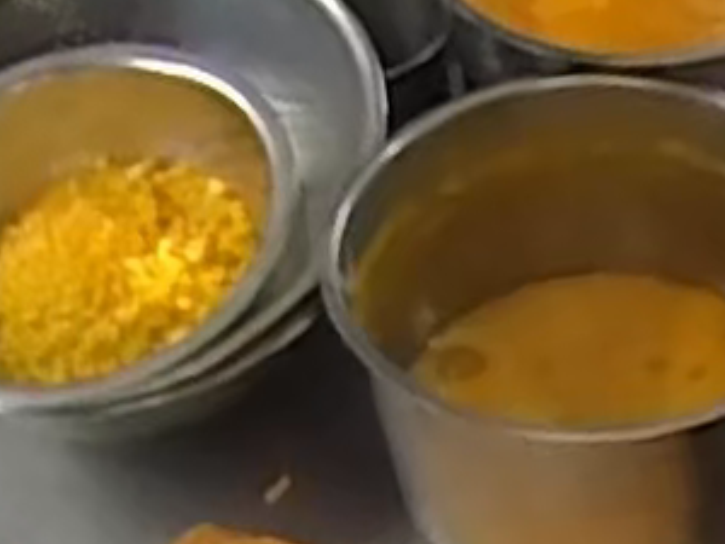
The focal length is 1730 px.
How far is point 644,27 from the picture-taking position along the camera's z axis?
77.9 centimetres

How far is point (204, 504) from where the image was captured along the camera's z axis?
722 millimetres

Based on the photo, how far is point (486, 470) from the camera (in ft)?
2.14

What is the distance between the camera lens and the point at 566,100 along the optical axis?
702 mm

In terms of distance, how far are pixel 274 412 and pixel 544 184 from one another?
144mm

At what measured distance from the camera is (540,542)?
653 mm

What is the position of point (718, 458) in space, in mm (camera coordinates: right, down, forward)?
(137, 71, 654)

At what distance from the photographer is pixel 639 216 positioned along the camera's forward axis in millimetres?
715

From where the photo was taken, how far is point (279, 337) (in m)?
0.67

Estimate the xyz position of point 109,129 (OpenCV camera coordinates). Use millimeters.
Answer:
(-103, -59, 757)

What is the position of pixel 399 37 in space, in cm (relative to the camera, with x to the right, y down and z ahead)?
(2.0, -11.8, 89.9)

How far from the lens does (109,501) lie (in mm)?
723

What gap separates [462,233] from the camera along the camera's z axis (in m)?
0.73

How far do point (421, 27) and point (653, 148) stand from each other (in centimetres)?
22.9
